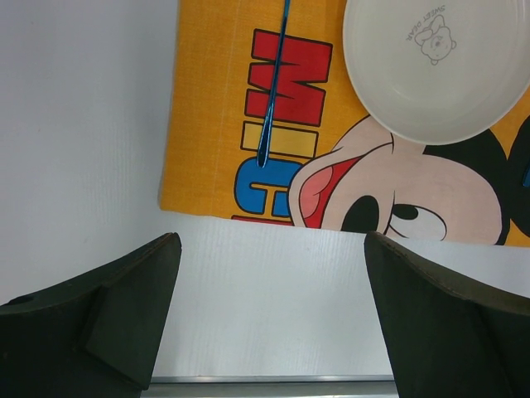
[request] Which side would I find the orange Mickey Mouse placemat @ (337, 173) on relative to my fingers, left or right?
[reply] right
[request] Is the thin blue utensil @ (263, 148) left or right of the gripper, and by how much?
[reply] 0.8 centimetres to the left
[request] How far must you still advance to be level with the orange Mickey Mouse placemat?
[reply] approx. 15.2 centimetres
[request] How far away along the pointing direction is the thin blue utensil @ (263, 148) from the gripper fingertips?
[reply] approx. 15.8 centimetres
